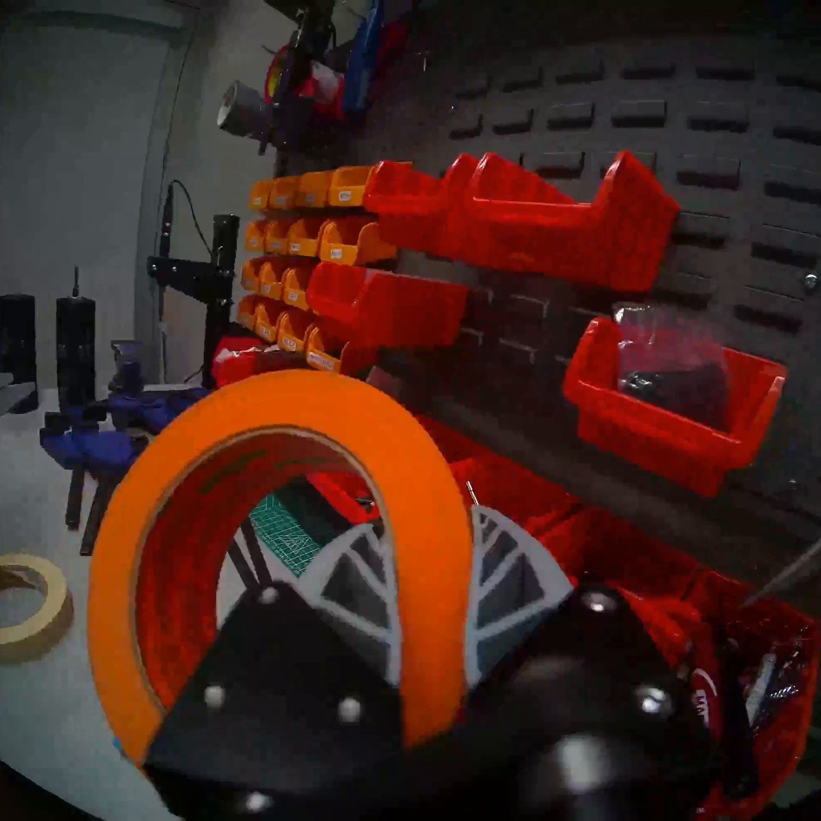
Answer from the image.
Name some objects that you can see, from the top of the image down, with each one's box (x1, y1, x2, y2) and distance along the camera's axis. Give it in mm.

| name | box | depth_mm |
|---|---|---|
| red plastic bin | [365, 151, 679, 291] | 254 |
| orange plastic bin | [295, 171, 334, 208] | 571 |
| orange plastic bin | [319, 216, 397, 265] | 560 |
| red plastic bin | [306, 262, 468, 347] | 378 |
| orange plastic bin | [281, 264, 313, 310] | 646 |
| black cylinder | [56, 297, 96, 411] | 584 |
| clear plastic bag | [615, 306, 728, 430] | 242 |
| orange plastic bin | [277, 308, 315, 353] | 667 |
| red plastic bin | [563, 318, 787, 497] | 186 |
| red plastic bin | [450, 454, 579, 535] | 381 |
| red plastic bin | [306, 471, 380, 526] | 382 |
| green cutting mat | [250, 494, 322, 578] | 488 |
| red plastic bin | [537, 507, 700, 597] | 347 |
| clear plastic bag | [741, 638, 809, 734] | 202 |

